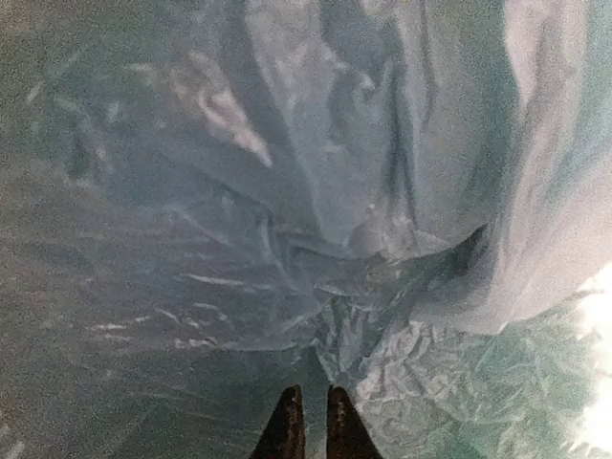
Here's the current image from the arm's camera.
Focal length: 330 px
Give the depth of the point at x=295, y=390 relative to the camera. 8.7 cm
